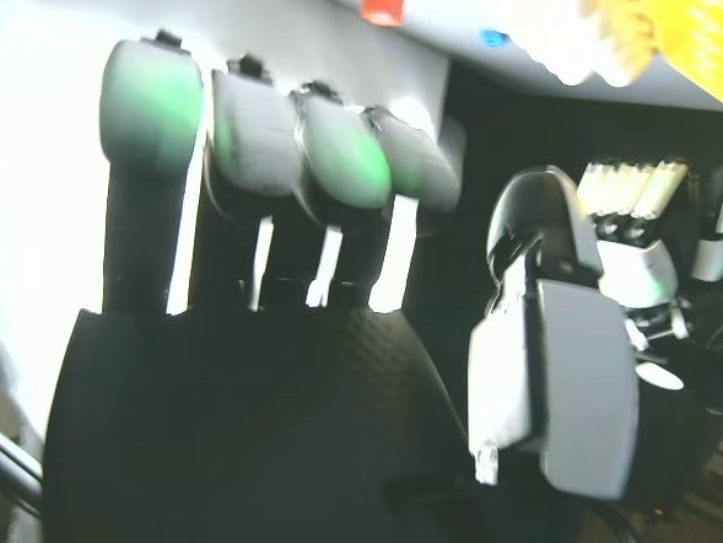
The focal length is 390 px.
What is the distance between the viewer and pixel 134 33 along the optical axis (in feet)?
1.15

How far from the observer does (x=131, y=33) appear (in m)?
0.35

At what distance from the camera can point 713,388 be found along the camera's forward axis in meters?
0.41

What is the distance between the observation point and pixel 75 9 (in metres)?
0.31

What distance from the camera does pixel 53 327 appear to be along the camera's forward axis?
375 mm

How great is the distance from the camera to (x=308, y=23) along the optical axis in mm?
480

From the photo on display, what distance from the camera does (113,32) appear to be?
0.34m

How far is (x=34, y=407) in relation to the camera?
1.247ft

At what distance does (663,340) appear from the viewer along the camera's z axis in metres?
0.37
